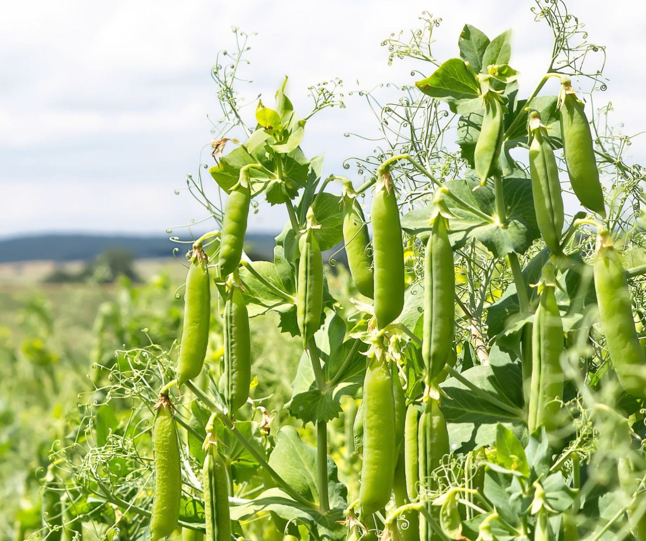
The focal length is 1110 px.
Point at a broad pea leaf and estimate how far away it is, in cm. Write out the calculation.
Pixel: (479, 226)
Edges: (402, 218), (535, 215)
Size in pixels = √((535 − 402)² + (218 − 215)²) = 133 px
Actual size ≈ 7.2 cm
Distance = focal length × actual size / size in pixels = 1110 × 7.2 / 133 = 60.1 cm
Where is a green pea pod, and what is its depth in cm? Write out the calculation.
Pixel: (546, 359)
Edges: (547, 432), (549, 263)
Size in pixels = √((549 − 547)² + (432 − 263)²) = 169 px
Actual size ≈ 8.4 cm
Distance = focal length × actual size / size in pixels = 1110 × 8.4 / 169 = 55.2 cm
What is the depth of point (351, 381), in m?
0.686
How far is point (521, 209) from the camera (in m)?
0.615
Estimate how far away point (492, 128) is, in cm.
56.8
